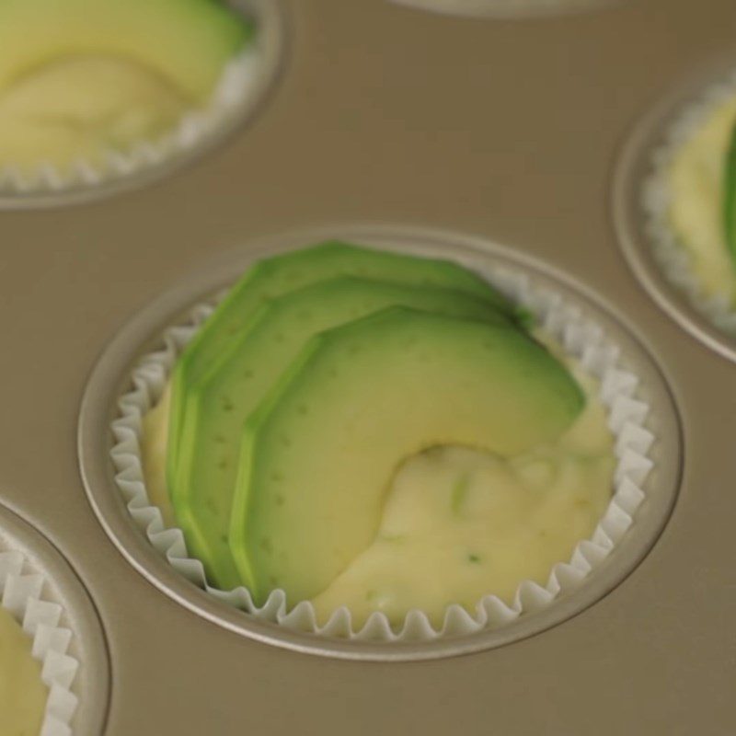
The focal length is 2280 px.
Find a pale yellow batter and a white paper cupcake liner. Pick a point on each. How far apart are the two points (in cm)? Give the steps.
Pale yellow batter: at (458, 519), depth ~ 28.3 cm
White paper cupcake liner: at (417, 621), depth ~ 27.5 cm
Difference in the image plane ~ 1.3 cm
Depth difference = 28.3 - 27.5 = 0.8 cm
Distance = sqrt(difference in the image plane**2 + depth difference**2) = sqrt(1.3**2 + 0.8**2) = 1.5 cm
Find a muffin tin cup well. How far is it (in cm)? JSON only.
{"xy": [378, 641], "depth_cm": 27.0}
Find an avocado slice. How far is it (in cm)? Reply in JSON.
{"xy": [376, 431], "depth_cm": 28.6}
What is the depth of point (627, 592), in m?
0.27
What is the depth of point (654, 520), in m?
0.28
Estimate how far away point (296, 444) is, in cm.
28.0
